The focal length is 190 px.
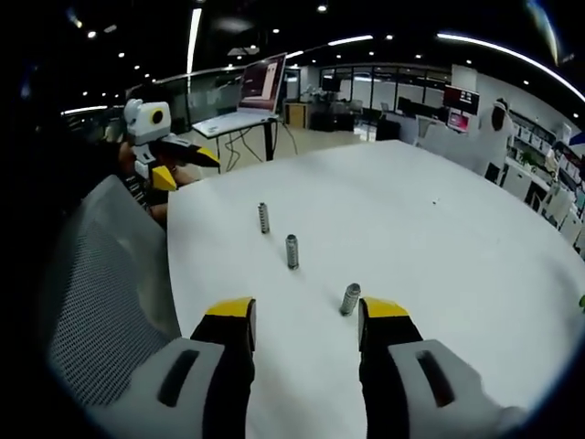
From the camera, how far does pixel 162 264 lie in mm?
282

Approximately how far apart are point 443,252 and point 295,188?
0.370m

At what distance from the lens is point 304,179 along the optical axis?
52.9cm

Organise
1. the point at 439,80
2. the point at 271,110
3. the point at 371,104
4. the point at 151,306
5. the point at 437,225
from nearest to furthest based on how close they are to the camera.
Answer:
the point at 151,306 < the point at 437,225 < the point at 271,110 < the point at 439,80 < the point at 371,104

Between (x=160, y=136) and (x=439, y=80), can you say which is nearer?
(x=160, y=136)

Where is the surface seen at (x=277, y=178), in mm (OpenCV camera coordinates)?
(-64, -107, 535)

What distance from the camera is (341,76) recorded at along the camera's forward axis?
4486 mm

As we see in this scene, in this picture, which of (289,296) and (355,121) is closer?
(289,296)

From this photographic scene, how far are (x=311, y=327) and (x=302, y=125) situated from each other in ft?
16.557

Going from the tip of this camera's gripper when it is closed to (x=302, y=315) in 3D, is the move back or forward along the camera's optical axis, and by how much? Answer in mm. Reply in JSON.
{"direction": "forward", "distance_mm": 89}

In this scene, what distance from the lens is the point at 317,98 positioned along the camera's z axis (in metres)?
4.242

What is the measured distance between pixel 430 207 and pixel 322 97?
15.889 feet

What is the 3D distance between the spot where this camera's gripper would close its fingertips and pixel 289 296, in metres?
0.121

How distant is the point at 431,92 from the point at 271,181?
5.131 meters

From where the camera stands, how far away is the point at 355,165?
0.633 m

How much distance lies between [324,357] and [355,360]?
35mm

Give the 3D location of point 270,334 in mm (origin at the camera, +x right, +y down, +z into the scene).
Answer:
(-35, 135, 192)

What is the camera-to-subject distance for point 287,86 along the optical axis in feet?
16.056

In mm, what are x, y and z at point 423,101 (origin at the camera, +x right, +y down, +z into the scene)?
(3044, -2857, 3420)

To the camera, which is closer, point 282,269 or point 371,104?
point 282,269

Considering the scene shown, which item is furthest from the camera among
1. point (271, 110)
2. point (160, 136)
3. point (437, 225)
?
point (271, 110)

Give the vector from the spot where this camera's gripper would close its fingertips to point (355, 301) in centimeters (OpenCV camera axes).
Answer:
(5.7, 3.2, 7.0)

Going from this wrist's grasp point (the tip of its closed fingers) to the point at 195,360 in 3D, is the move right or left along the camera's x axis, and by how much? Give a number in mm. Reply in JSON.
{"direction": "left", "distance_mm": 42}

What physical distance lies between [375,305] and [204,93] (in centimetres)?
621.9

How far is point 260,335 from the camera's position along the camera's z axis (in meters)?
0.191

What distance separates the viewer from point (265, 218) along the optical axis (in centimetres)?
32.6

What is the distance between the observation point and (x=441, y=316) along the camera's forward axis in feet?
0.607
